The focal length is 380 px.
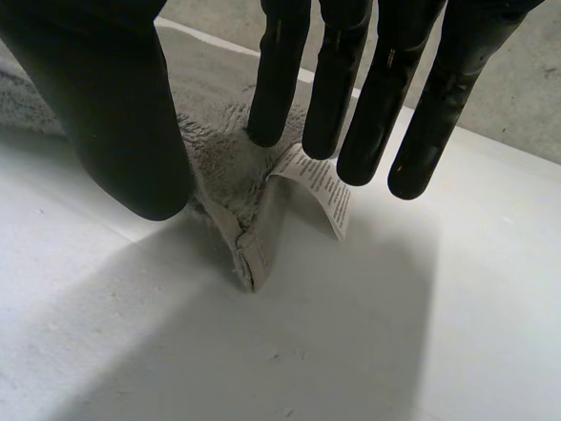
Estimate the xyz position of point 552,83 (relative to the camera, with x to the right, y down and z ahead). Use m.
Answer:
(0.359, -0.167, 0.484)

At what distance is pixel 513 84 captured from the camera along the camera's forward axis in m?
0.503

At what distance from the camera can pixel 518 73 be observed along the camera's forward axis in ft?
1.633

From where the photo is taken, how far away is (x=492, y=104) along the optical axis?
1.699 ft

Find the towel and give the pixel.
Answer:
(226, 166)

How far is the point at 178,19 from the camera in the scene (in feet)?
2.321

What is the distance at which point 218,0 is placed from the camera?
0.666 metres

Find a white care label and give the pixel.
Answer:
(322, 184)

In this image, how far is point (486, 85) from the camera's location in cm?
51.7

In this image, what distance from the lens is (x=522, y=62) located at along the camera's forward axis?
1.619ft

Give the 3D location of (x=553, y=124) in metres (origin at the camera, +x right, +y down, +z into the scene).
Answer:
(0.366, -0.115, 0.493)

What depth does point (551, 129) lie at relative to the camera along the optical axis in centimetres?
49.4
